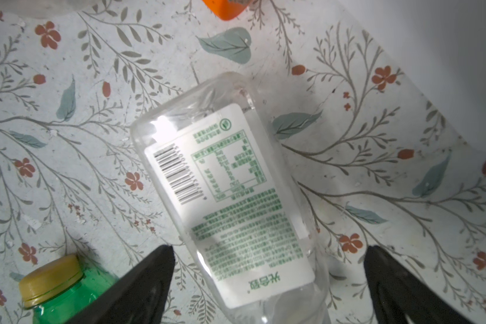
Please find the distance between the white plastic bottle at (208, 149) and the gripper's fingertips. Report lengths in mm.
About 55 millimeters from the white plastic bottle at (208, 149).
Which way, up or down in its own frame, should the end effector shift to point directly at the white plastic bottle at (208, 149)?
To aim directly at the white plastic bottle at (208, 149), the end effector must shift, in its own frame, up.
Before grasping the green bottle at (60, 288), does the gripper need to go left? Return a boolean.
true
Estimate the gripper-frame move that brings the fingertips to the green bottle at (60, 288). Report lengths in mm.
The TCP reaches the green bottle at (60, 288) after a tool-frame translation of 150 millimeters left, 64 millimeters down and 23 millimeters forward.
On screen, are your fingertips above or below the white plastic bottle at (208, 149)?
The fingertips appear below the white plastic bottle at (208, 149) in the camera image.
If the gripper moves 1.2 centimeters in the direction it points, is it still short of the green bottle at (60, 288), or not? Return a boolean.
true
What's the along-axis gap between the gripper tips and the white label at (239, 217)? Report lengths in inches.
0.5 inches ahead.
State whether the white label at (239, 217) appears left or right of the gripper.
Going by the photo, left.
